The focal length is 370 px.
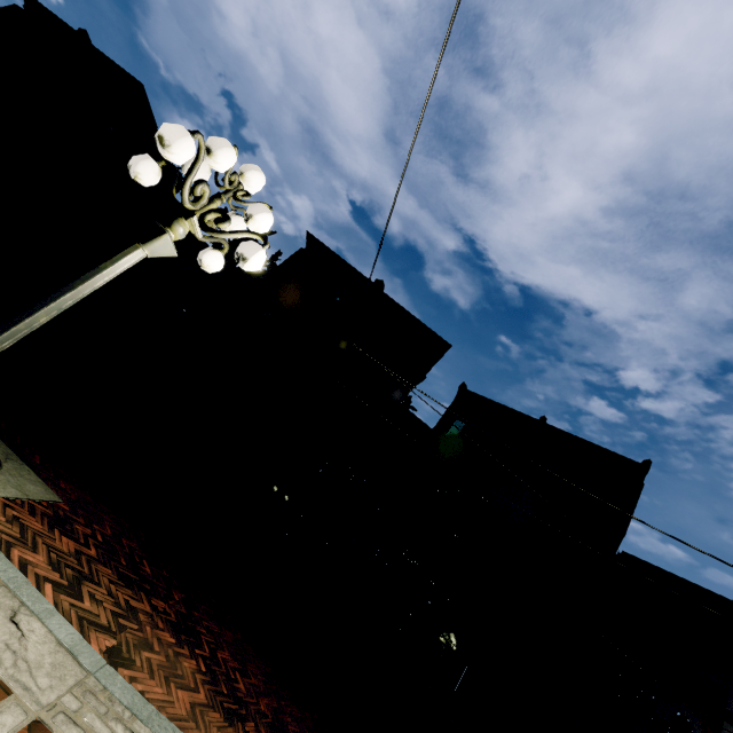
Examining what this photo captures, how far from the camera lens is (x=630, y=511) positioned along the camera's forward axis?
17.3 metres

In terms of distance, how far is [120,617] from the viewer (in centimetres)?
395

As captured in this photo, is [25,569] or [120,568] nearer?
[25,569]

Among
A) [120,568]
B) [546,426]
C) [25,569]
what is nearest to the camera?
[25,569]

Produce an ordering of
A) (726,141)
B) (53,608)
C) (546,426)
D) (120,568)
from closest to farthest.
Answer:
(53,608) < (120,568) < (546,426) < (726,141)

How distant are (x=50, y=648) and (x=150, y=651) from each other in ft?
5.07

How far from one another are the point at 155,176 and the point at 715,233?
363 feet

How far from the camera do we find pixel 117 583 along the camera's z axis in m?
4.51

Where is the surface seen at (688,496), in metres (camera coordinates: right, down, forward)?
(62.90, 25.36, 71.50)

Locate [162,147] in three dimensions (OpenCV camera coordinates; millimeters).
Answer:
(-1383, -1483, 2479)

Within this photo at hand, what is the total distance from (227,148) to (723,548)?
322ft

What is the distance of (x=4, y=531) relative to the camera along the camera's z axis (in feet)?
12.0

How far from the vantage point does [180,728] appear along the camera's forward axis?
127 inches

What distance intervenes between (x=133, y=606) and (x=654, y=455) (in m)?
96.7

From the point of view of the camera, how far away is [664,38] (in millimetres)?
79438

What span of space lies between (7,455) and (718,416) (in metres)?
102

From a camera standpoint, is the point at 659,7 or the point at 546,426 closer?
the point at 546,426

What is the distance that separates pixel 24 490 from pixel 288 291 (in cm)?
1890

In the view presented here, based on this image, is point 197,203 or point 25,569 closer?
point 197,203

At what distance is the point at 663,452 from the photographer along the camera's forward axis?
249 ft

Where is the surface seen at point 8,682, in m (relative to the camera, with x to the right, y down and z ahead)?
(-2.13, 1.88, 2.18)

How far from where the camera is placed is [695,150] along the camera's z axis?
79.9m

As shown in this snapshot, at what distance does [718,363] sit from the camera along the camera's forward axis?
75.6m
